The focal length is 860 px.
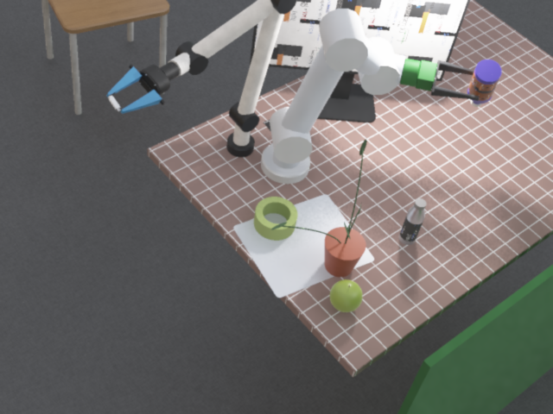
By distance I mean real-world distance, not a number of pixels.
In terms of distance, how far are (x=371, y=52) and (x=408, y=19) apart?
1.006 feet

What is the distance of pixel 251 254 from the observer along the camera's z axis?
2.28 m

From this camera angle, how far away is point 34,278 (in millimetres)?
3115

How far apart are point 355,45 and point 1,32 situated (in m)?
2.38

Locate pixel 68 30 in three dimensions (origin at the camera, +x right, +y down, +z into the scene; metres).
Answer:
(-0.800, -0.680, 3.328)

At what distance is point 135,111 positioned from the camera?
372.2 centimetres

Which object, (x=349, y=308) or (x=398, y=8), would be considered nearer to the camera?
(x=349, y=308)

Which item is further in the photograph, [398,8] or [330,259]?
[398,8]

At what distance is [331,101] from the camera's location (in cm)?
269.3

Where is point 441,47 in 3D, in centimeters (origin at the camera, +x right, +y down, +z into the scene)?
(48.6, -46.9, 254.1)

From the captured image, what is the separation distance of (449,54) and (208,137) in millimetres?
755

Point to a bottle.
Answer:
[413,222]

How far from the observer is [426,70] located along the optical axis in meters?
2.33

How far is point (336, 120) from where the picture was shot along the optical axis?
8.695 feet

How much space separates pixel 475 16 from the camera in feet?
10.14

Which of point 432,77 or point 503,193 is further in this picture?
point 503,193

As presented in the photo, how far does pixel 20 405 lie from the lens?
2.79 metres

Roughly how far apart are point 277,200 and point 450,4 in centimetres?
73.7
